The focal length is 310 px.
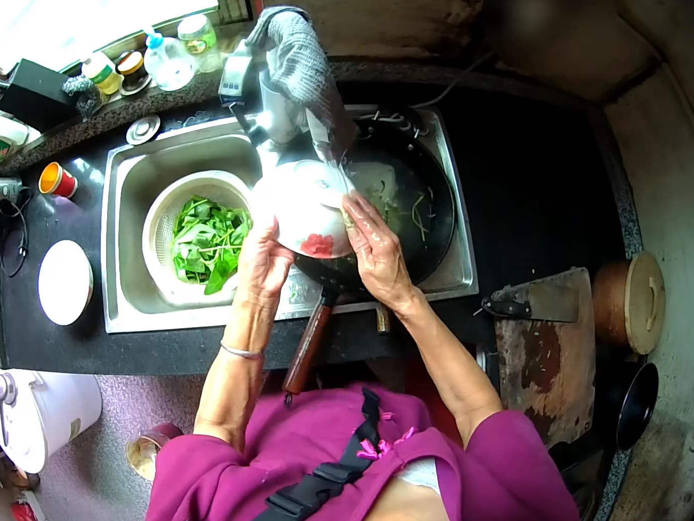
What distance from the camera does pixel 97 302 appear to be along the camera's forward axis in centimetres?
48.5

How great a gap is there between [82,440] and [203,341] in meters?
1.593

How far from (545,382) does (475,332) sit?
0.213 m

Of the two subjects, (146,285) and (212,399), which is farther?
(146,285)

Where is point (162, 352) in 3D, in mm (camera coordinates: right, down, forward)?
(-349, 172, 497)

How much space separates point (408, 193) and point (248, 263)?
1.353ft

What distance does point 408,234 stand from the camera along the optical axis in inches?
25.28

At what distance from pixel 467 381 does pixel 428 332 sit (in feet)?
0.283

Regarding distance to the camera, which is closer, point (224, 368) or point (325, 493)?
point (325, 493)

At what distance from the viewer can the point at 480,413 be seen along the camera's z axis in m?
0.339

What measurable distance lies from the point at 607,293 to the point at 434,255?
17.42 inches

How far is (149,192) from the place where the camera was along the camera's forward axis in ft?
2.001

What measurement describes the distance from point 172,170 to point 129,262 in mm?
232

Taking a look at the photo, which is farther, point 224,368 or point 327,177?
point 327,177

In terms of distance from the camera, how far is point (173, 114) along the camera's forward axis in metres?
0.560

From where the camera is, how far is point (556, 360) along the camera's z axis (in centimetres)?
54.5

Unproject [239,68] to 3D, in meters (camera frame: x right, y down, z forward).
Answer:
(-0.199, -0.381, 0.498)

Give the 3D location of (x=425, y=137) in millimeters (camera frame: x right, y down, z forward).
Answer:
(171, -263, 612)

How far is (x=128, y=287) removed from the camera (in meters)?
0.554

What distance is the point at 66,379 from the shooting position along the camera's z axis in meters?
0.943

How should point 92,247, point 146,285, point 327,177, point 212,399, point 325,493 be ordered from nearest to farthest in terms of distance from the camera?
point 325,493 → point 212,399 → point 327,177 → point 92,247 → point 146,285

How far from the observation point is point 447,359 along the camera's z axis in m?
0.365

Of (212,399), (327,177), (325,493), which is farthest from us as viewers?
(327,177)
